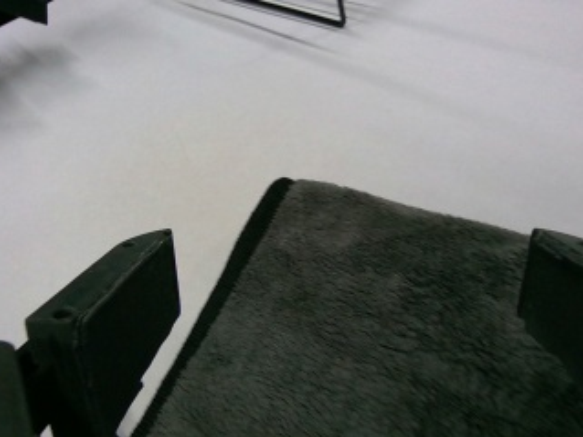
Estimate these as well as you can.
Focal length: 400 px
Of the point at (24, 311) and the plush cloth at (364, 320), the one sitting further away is the point at (24, 311).
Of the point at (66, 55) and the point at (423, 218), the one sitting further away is the point at (66, 55).
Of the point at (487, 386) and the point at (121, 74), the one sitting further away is the point at (121, 74).
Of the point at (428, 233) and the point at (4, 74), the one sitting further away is the point at (4, 74).
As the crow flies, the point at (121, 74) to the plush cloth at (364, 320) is 295 mm.
